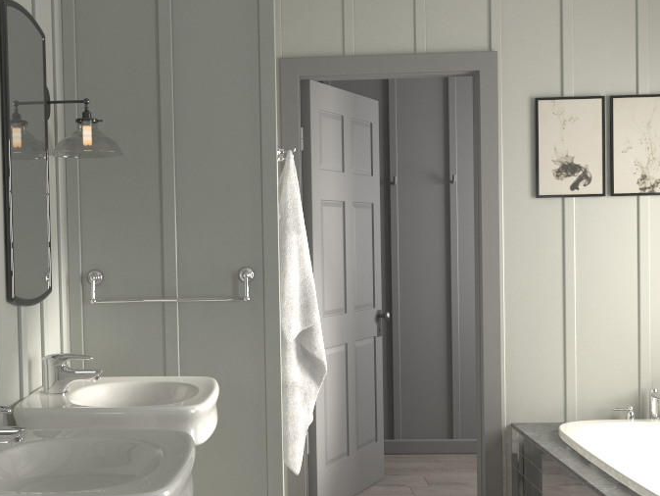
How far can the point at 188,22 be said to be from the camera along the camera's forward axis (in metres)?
3.06

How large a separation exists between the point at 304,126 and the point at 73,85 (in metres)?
1.39

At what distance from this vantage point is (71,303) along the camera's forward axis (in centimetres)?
302

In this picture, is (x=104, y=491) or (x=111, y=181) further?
(x=111, y=181)

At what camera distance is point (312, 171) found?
13.7 feet

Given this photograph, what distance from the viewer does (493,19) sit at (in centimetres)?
416

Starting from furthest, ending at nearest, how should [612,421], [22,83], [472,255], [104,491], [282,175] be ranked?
[472,255]
[612,421]
[282,175]
[22,83]
[104,491]

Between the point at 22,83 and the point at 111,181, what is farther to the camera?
the point at 111,181

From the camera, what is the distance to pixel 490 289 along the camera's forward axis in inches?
163

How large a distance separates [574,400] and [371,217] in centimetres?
140

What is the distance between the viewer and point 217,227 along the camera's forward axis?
3069 millimetres

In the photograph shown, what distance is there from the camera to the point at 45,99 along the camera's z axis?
2.69 metres

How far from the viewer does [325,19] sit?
13.5ft

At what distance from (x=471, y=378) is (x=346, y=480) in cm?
136

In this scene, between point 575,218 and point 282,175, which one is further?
point 575,218

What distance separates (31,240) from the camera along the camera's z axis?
2503 mm

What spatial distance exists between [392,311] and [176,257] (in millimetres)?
2594

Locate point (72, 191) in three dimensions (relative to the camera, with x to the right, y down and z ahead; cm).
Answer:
(-92, -20, 302)

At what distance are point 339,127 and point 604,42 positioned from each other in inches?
50.3

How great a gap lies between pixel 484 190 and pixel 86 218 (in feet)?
6.35

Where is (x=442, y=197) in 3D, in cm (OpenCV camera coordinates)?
(68, -31, 548)

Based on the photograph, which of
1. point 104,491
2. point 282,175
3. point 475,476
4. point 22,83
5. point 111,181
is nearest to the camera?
point 104,491

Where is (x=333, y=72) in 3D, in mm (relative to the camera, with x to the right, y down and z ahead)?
(13, -820, 4095)
